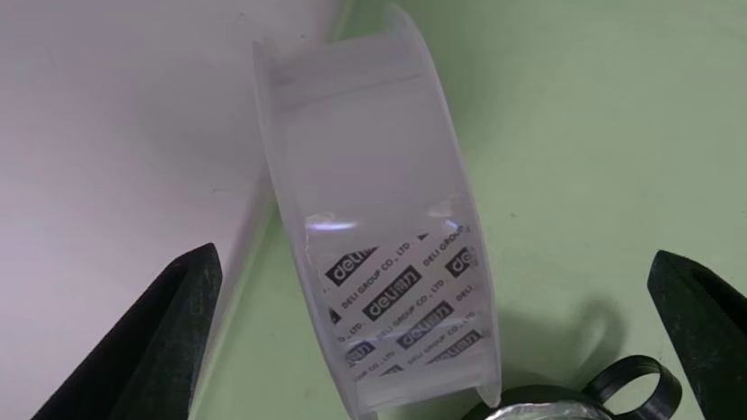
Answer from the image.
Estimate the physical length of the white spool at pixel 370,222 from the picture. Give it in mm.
82 mm

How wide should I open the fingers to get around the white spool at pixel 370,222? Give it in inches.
1.4 in

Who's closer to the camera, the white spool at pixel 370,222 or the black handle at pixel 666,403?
The white spool

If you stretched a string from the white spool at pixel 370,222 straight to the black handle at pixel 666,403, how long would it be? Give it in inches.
5.1 in

